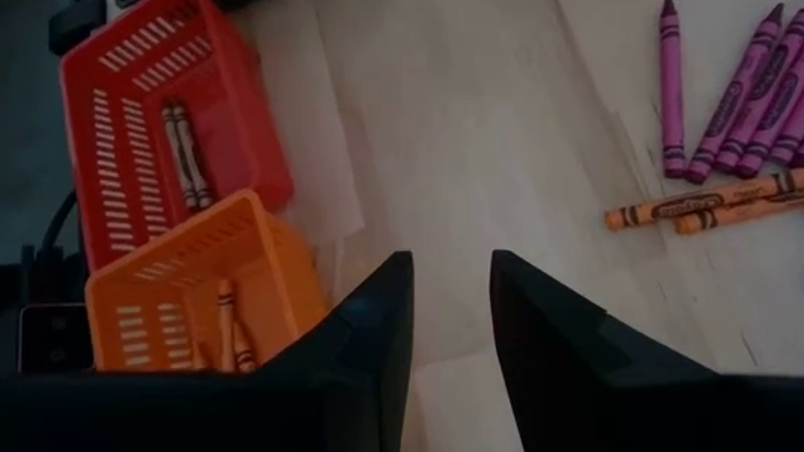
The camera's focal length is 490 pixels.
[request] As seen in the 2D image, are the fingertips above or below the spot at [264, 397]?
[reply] above
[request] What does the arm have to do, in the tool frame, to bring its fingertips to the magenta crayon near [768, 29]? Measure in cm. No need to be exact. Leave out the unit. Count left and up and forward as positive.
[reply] -16, 4, 14
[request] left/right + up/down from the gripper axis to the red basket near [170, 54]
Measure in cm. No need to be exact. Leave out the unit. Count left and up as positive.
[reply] 17, 2
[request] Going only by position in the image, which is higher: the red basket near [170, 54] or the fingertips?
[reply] the red basket near [170, 54]
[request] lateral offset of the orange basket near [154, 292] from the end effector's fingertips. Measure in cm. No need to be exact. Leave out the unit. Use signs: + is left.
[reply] 15
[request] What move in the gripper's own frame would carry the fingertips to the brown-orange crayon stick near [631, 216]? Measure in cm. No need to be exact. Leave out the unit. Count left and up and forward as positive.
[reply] -9, -4, 11
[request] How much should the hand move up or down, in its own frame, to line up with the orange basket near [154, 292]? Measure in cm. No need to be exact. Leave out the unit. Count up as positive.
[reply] -10
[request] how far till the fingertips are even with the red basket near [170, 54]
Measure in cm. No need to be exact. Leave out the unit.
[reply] 24
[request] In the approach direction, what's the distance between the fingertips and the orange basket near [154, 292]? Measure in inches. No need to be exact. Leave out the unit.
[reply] 6
